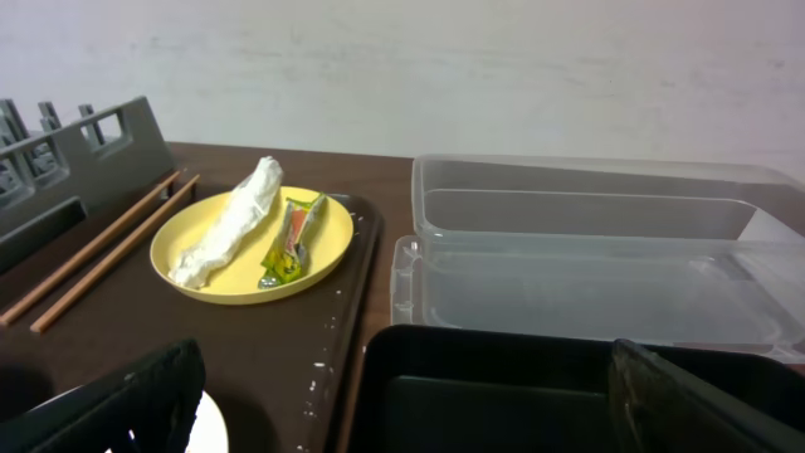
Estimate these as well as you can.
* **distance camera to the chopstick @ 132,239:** 39 centimetres.
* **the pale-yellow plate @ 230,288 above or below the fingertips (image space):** Above.
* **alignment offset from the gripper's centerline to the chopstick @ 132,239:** 26 centimetres to the left and 10 centimetres down.
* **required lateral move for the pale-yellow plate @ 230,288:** Left.
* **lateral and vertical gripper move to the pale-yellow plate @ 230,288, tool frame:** 15 centimetres to the left and 12 centimetres down.
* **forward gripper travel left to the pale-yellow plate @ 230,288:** 22 centimetres.
